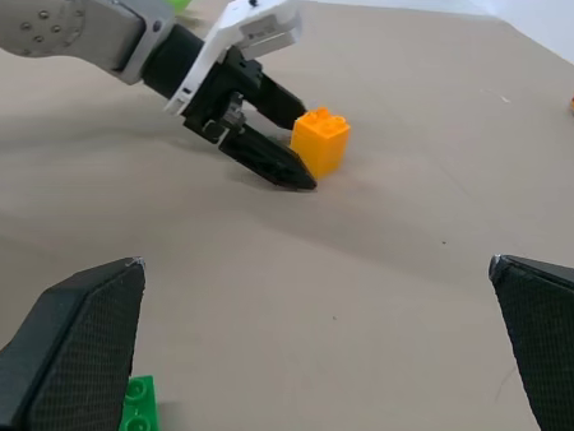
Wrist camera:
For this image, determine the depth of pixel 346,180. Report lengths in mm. around 375 mm
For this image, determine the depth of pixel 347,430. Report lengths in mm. around 222 mm
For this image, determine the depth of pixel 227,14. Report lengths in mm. around 306 mm
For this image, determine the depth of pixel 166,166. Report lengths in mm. around 349 mm
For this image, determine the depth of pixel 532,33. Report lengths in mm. around 737 mm
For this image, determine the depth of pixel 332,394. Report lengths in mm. around 234 mm
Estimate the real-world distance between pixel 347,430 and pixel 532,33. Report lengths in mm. around 710 mm
